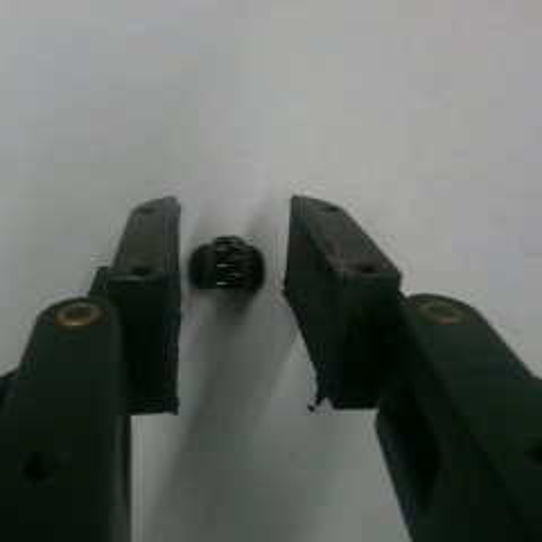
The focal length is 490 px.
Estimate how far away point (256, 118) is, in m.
0.12
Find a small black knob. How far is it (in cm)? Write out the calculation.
Position in the image: (226, 267)
Opposite edges: (190, 260), (263, 264)
Size in the image = sqrt((263 - 190)**2 + (264 - 260)**2) = 73 px
Real size ~ 1.6 cm
Distance = focal length * real size / size in the image = 490 * 1.6 / 73 = 10.7 cm
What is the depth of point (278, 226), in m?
0.11
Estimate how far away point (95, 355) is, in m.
0.07
